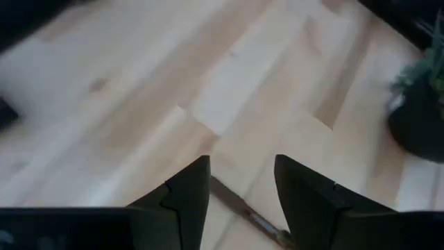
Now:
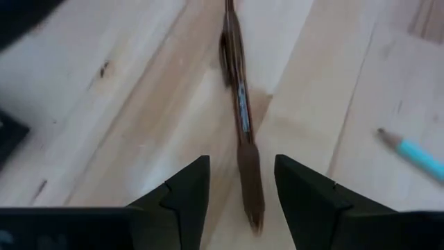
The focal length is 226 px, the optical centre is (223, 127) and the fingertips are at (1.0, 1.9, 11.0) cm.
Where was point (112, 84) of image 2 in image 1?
[100, 97]
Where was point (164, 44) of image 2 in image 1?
[147, 81]
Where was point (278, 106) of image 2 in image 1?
[220, 146]
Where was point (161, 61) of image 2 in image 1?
[144, 91]
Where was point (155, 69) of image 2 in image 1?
[137, 95]
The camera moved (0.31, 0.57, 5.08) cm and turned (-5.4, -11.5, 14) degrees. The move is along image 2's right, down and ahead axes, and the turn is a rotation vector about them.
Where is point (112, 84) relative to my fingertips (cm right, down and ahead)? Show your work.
In image 1: (100, 97)
Lens distortion: small
Without the rotation = (100, 97) rotated by (5.4, 11.5, -14) degrees = (147, 102)
Disparity in x = 147 - 112 = 35 px
Pixels from centre = 147 - 223 = -76 px
Depth = (focal length · move right - pixels from centre · move ahead) / disparity = (226 · 0.31 - (-76) · 5.08) / 35 = (70.06 - (-386.08)) / 35 = 456.14 / 35 = 13.0 cm
Right of the camera = (x - centre x) · depth / focal length = (112 - 223) · 13.0 / 226 = -6.4 cm
Down from the camera = (y - centre y) · depth / focal length = (84 - 127) · 13.0 / 226 = -2.5 cm
Offset = (right, down, depth) - fingertips = (-6.4, -2.5, 13.0) - (1.0, 1.9, 11.0) = (-7.4, -4.4, 2.0) cm
Between the fingers? no
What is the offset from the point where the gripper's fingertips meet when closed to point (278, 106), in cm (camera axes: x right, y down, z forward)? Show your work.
In image 1: (220, 146)
Lens distortion: small
Without the rotation = (220, 146) rotated by (5.4, 11.5, -14) degrees = (268, 120)
Disparity in y = 120 - 106 = 14 px
Pixels from centre = 120 - 127 = -7 px
Depth = (focal length · move down - pixels from centre · move ahead) / disparity = (226 · 0.57 - (-7) · 5.08) / 14 = (128.82 - (-35.56)) / 14 = 164.38 / 14 = 11.7 cm
Right of the camera = (x - centre x) · depth / focal length = (278 - 223) · 11.7 / 226 = 2.8 cm
Down from the camera = (y - centre y) · depth / focal length = (106 - 127) · 11.7 / 226 = -1.1 cm
Offset = (right, down, depth) - fingertips = (2.8, -1.1, 11.7) - (1.0, 1.9, 11.0) = (1.8, -3.0, 0.7) cm
Between the fingers? no
